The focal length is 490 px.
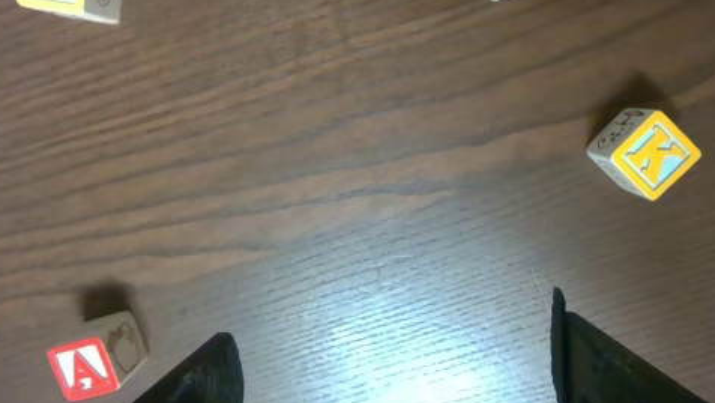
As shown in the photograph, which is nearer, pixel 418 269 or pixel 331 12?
pixel 331 12

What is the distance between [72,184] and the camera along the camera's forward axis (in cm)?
26.4

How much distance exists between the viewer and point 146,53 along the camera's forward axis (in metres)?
0.247

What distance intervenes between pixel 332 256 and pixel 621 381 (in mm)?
200

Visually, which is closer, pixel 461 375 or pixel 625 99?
pixel 625 99

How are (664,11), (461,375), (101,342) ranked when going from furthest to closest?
(461,375) > (101,342) > (664,11)

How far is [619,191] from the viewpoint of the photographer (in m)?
0.242

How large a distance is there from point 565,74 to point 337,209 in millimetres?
133

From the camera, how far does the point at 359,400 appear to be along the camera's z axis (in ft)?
0.907

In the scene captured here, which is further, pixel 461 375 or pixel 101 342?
pixel 461 375

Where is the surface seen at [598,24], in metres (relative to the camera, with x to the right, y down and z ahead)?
(0.118, -0.086, 0.228)

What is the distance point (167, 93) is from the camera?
0.250m

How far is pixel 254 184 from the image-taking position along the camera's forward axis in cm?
25.6

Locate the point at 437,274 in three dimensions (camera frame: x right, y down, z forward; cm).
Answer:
(4.3, 3.9, 25.8)

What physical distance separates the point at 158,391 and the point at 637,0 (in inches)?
10.06

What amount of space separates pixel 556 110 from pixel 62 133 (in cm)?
25.4

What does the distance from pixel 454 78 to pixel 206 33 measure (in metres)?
0.125

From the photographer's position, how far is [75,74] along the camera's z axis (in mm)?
252

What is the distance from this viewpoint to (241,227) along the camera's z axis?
0.261m

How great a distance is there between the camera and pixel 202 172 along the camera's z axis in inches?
10.12

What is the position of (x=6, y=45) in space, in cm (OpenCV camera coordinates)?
(-17.7, -7.9, 25.2)

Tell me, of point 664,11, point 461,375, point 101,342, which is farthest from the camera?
point 461,375

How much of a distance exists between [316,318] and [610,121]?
0.184 metres
